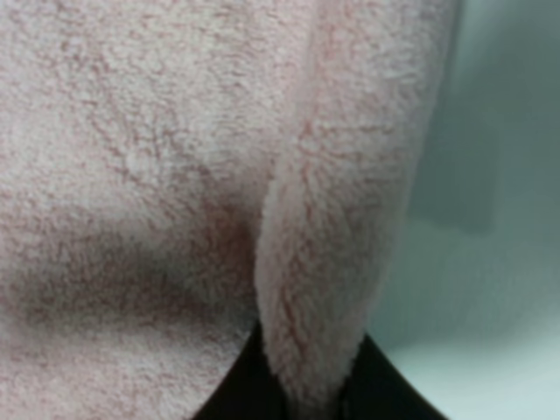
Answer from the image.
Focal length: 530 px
> what is distance of point (547, 17) to the camera
1) 5.0 centimetres
2) 9.2 centimetres
3) 1.5 centimetres
4) 2.7 centimetres
2)
> In this picture, how far from the camera is point (504, 294)?
1) 7.1 centimetres
2) 11.0 centimetres
2)
> How far off is point (456, 227) from whoever took this picture?
1) 5.1 centimetres
2) 21.8 centimetres
3) 10.5 centimetres
4) 45.2 centimetres
3)
> Need depth of point (82, 267) from the camera.
1) 20.9 centimetres
2) 10.4 centimetres
3) 7.3 centimetres
4) 14.7 centimetres
2)
> Tell me the distance from the viewpoint to point (201, 236).
1) 10.3 centimetres
2) 5.7 centimetres
1)
> Point (92, 239) closer than 18 centimetres to the lens?
1) Yes
2) No
1)
